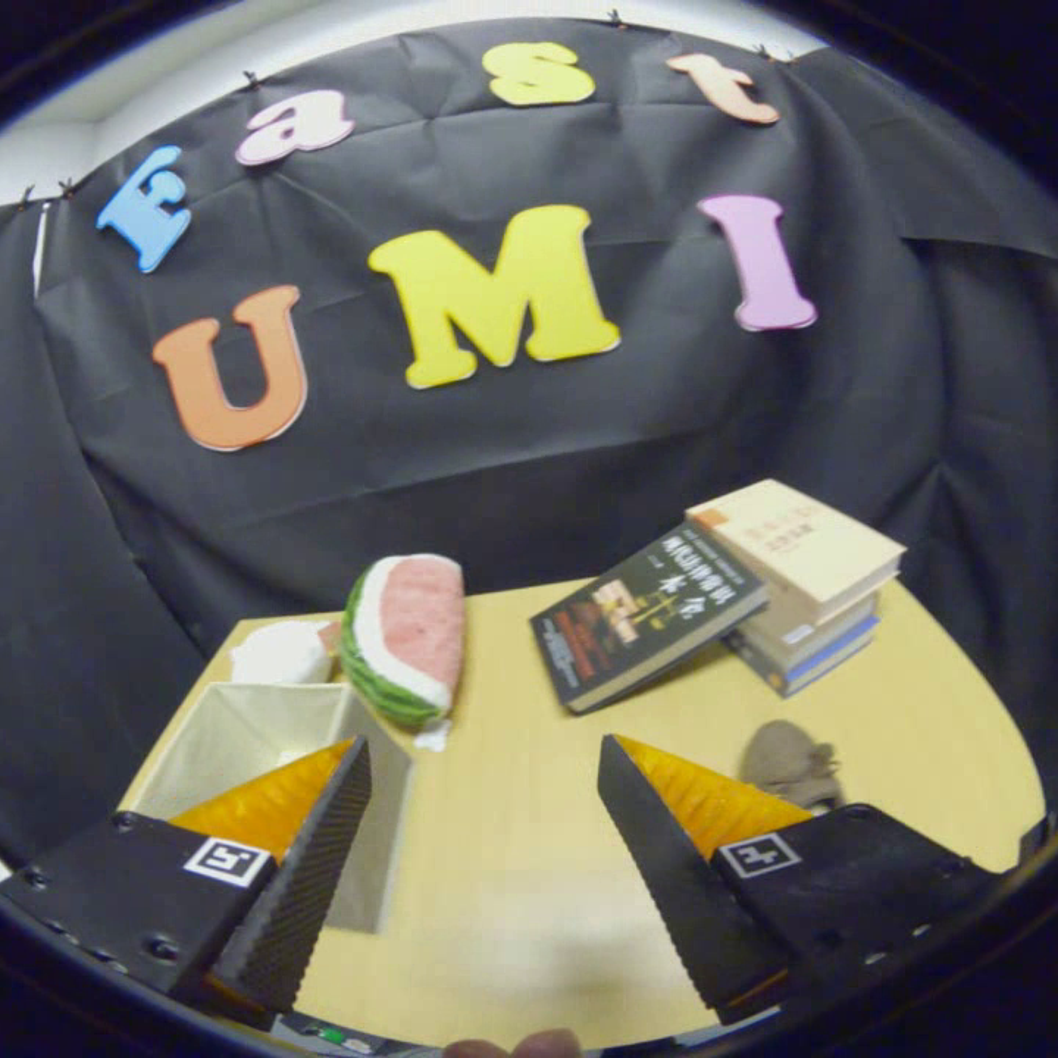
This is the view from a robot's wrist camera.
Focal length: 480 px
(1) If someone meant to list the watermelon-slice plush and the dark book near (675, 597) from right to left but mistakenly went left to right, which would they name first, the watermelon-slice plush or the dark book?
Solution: the watermelon-slice plush
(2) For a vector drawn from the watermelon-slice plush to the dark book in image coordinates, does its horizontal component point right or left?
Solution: right
